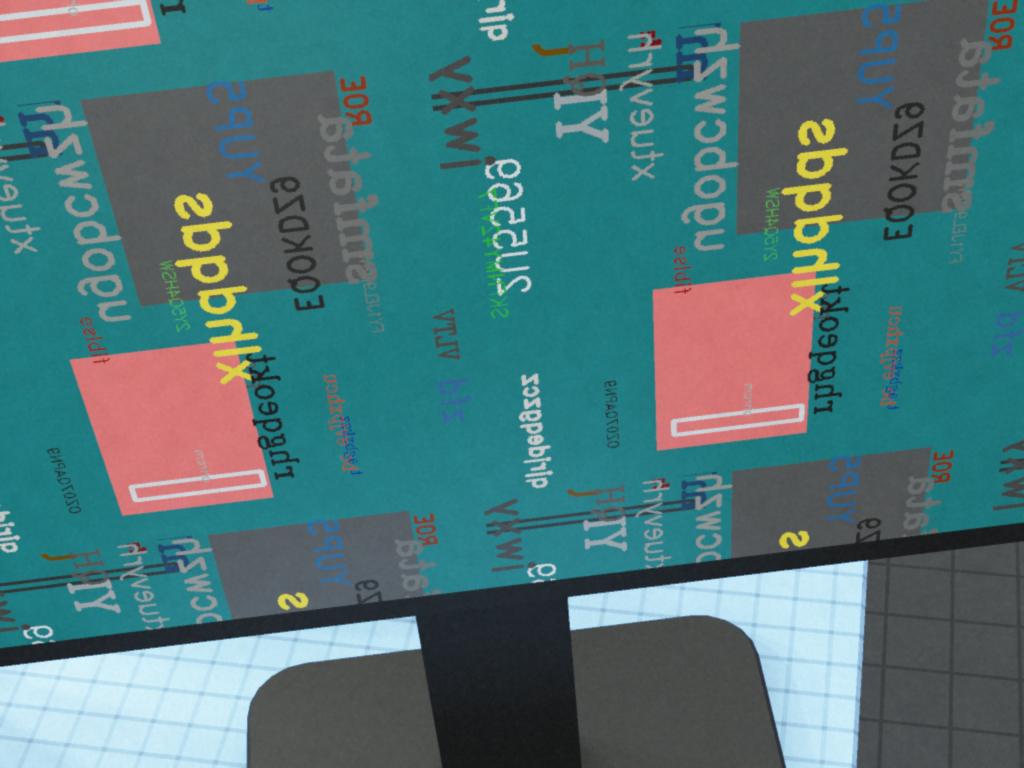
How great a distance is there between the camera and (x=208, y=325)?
0.53 metres

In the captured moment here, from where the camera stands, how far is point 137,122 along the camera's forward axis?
477mm

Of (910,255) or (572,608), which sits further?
(572,608)

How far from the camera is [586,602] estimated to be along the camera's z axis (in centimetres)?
81.0

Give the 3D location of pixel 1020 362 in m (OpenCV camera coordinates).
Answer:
(0.161, -0.007, 0.572)

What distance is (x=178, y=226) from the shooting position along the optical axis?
502 mm

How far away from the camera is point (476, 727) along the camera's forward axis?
698mm

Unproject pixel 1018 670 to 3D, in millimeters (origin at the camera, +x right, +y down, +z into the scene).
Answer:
(438, 248, 1562)

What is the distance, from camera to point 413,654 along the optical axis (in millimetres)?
784

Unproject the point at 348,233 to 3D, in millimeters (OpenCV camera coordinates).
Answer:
(-46, -42, 510)

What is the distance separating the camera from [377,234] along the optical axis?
1.677ft

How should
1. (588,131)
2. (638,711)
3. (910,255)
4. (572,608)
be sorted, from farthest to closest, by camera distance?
(572,608) > (638,711) > (910,255) > (588,131)

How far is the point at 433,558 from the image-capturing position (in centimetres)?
61.1

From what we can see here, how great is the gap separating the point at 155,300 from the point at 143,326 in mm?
11

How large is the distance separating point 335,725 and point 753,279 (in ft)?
1.05

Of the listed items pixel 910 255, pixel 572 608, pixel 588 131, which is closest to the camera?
pixel 588 131

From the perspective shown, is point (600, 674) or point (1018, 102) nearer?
point (1018, 102)

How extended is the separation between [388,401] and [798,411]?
131 millimetres

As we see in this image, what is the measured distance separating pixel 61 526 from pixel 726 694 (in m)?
0.30

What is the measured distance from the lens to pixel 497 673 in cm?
67.5

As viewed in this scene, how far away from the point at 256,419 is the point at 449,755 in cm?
21.0

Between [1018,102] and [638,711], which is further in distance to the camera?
[638,711]

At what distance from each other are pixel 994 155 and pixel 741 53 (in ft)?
0.28
